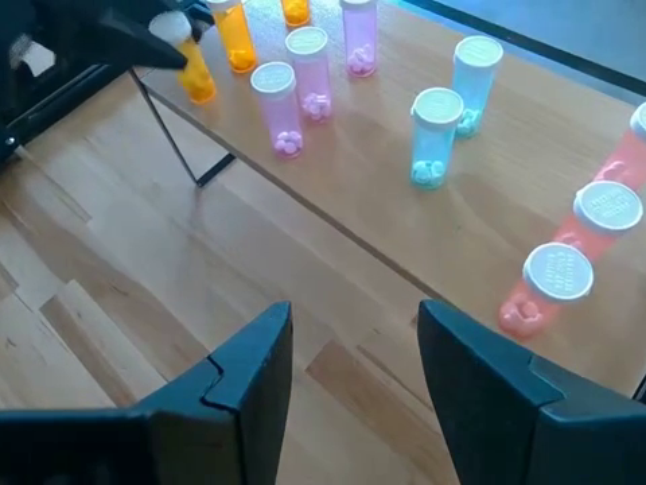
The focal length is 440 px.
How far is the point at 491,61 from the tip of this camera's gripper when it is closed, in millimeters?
201

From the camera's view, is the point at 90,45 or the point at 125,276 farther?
the point at 125,276

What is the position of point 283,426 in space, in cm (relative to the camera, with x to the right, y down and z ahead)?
(-0.8, 3.8, 9.0)

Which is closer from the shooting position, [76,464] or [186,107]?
[76,464]

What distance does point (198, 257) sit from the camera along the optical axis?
0.448m

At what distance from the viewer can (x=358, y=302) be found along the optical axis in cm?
40.8

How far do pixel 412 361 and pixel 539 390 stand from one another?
0.326m

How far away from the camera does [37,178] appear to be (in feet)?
1.720

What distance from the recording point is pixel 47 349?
41.4cm

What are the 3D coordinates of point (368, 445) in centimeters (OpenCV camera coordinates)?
(3.6, 16.2, 34.7)

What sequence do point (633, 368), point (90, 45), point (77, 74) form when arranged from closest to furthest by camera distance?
point (633, 368) < point (90, 45) < point (77, 74)

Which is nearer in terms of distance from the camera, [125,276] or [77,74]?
[125,276]

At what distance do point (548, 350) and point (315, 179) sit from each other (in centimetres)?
17.1

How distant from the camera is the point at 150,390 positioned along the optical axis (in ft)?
1.266

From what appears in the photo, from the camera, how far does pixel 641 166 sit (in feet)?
0.761

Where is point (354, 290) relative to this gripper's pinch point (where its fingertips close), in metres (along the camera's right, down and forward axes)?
(0.020, 0.026, 0.305)

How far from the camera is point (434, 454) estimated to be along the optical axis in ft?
1.114

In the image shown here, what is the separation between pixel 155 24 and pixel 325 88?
0.410 ft

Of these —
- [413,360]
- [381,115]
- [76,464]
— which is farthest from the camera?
[413,360]

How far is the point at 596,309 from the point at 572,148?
0.112 meters

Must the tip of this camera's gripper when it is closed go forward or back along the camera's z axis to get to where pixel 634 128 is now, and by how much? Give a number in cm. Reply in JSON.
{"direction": "forward", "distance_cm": 11.1}

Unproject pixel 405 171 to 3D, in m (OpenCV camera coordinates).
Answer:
(0.055, -0.047, 0.292)

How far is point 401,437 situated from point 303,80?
279 millimetres

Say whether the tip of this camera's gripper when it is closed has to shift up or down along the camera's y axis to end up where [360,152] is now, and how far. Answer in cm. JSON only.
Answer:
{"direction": "up", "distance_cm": 8.1}

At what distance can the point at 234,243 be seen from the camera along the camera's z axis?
0.453m

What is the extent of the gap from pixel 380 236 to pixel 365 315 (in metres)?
0.149

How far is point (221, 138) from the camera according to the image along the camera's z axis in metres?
0.323
